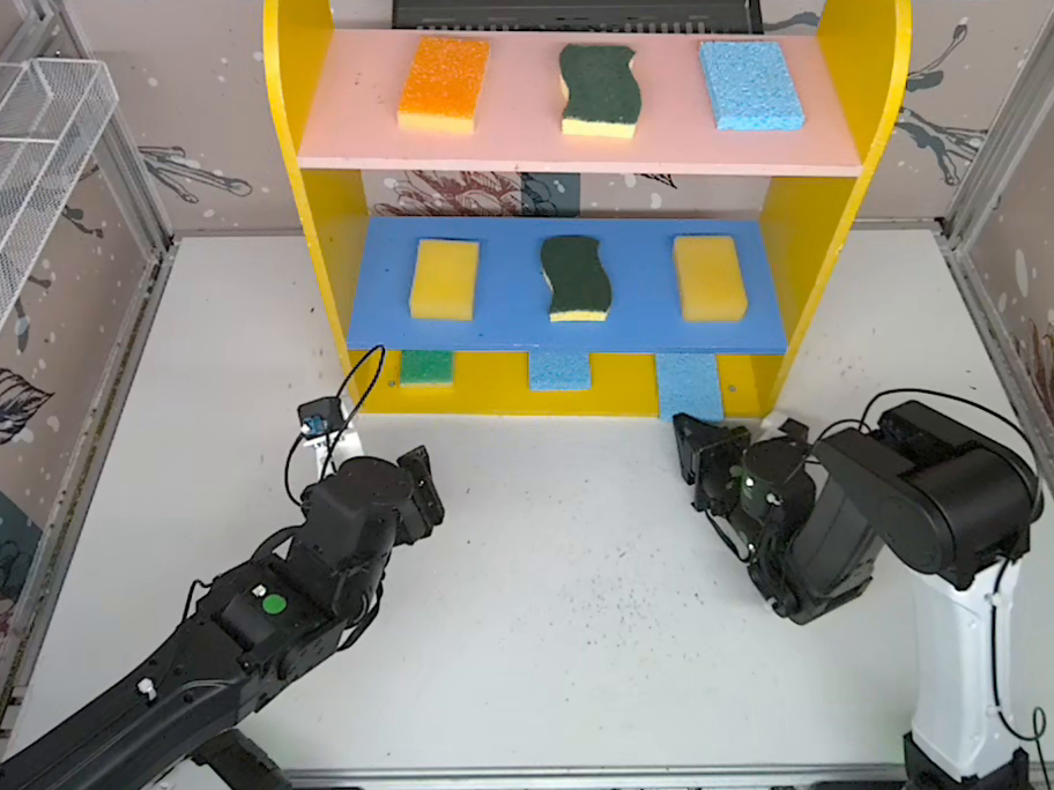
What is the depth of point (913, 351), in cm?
109.5
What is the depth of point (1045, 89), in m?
1.062
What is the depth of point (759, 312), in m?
0.955
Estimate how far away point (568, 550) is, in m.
0.926
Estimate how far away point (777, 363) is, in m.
0.947
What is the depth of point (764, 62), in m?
0.795
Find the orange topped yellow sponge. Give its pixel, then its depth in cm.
(445, 76), 76.8 cm
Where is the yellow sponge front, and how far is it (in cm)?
(713, 289), 95.0 cm
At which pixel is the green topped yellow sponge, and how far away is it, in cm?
(421, 367), 104.0 cm
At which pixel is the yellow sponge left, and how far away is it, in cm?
(443, 284), 95.3 cm
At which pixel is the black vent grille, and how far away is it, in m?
(574, 4), 0.938 m
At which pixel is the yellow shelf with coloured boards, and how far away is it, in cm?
(609, 230), 101.2 cm
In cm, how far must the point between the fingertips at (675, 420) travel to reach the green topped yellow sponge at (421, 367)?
31.6
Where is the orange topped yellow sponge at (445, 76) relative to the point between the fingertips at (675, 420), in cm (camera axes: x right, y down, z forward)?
-25.5, -34.8, -23.5
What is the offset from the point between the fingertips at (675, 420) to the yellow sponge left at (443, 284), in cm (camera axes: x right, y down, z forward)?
-27.3, -16.2, -5.0
